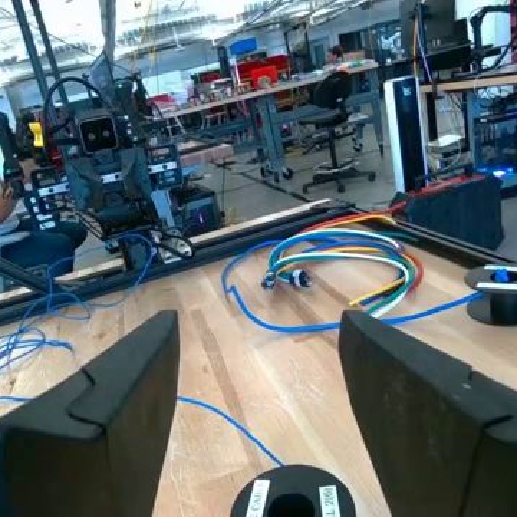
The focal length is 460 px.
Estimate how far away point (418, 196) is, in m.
2.140
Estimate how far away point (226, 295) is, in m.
0.627
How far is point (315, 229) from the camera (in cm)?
75.8
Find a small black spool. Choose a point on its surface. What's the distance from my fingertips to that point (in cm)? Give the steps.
Where the fingertips would meet: at (263, 331), depth ~ 10.9 cm
Small black spool: at (297, 490), depth ~ 25.6 cm
Ahead = object depth - fingertip depth = 25.6 - 10.9 = 14.7 cm
Right of the fingertips ~ 3.4 cm
Down from the fingertips ~ 11.5 cm
Straight-line distance = sqrt(ahead**2 + right**2 + down**2) = sqrt(14.7**2 + 3.4**2 + 11.5**2) = 19.0 cm
